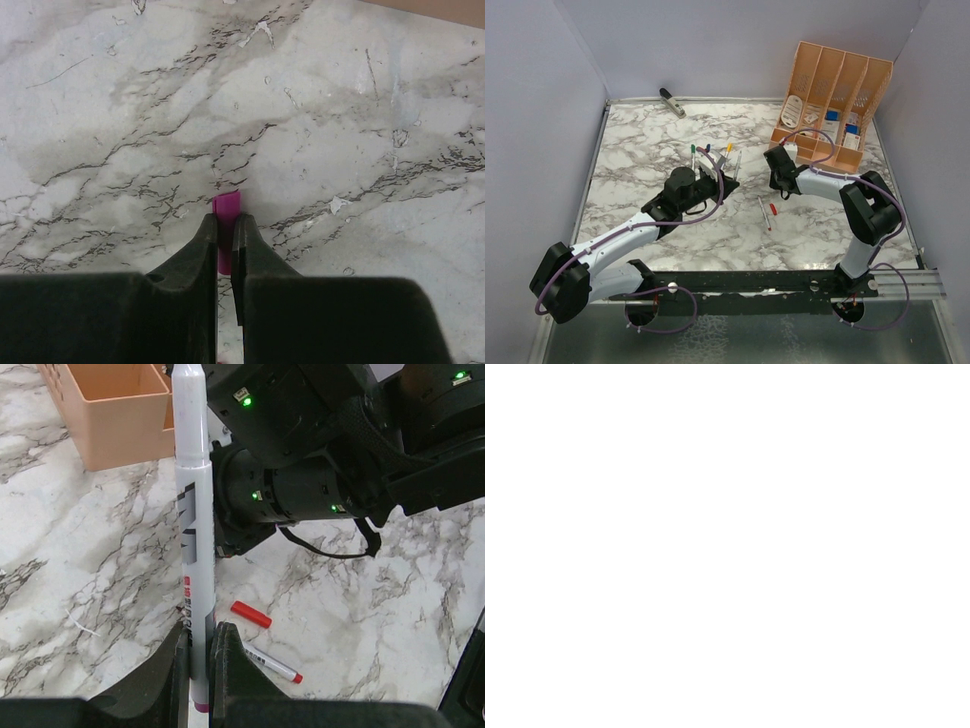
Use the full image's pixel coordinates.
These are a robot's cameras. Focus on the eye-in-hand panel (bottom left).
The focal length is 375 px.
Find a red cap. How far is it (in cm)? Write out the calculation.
Position in the image: (250, 616)
Endpoints: (232, 604), (271, 625)
Apparent span = sqrt((271 - 232)^2 + (625 - 604)^2) = 44 px
True span: about 4.3 cm
Distance from the camera = focal length * true span / apparent span = 375 * 4.3 / 44 = 36.6 cm
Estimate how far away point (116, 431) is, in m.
0.369
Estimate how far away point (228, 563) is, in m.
0.394
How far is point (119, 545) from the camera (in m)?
0.370
